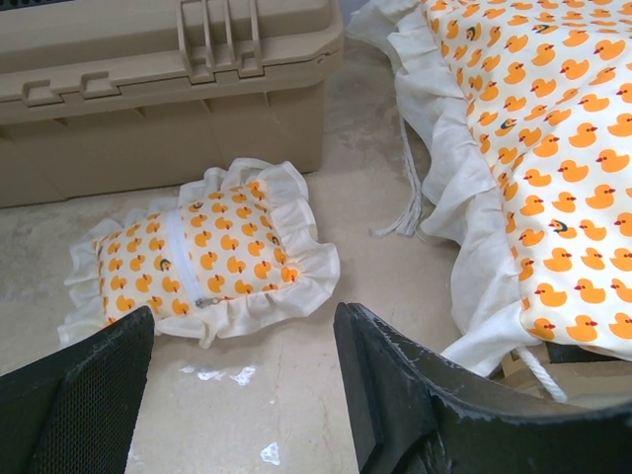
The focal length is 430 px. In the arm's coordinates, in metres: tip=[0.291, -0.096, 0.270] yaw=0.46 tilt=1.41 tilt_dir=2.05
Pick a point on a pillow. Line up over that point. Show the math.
Pillow: at (219, 259)
Spot straight below the gripper: (298, 427)
Gap right in the image: about -0.063 m
Gap up in the image: about 0.132 m
Image right, in the arm's axes = (cos(yaw), sin(yaw)) = (cos(0.46), sin(0.46)) = (0.896, 0.444)
Image up, in the arm's axes = (-sin(yaw), cos(yaw)) = (-0.444, 0.896)
Move = gap right * image right + gap up * image up = -0.063 * (0.896, 0.444) + 0.132 * (-0.444, 0.896) = (-0.115, 0.090) m
New position = tip + move = (0.291, -0.096) + (-0.115, 0.090) = (0.176, -0.006) m
Distance to move = sqrt((-0.115)^2 + 0.090^2) = 0.146 m
Lined up before the move (within 0.02 m)? 0.146 >= 0.02, so no
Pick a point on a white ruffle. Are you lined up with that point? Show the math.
White ruffle: at (231, 318)
Spot straight below the gripper: (298, 427)
Gap right in the image: about -0.054 m
Gap up in the image: about 0.083 m
Image right, in the arm's axes = (cos(yaw), sin(yaw)) = (cos(0.46), sin(0.46)) = (0.896, 0.444)
Image up, in the arm's axes = (-sin(yaw), cos(yaw)) = (-0.444, 0.896)
Move = gap right * image right + gap up * image up = -0.054 * (0.896, 0.444) + 0.083 * (-0.444, 0.896) = (-0.085, 0.050) m
New position = tip + move = (0.291, -0.096) + (-0.085, 0.050) = (0.206, -0.046) m
Distance to move = sqrt((-0.085)^2 + 0.050^2) = 0.099 m
Lined up (within 0.02 m)? 0.099 >= 0.02, so no
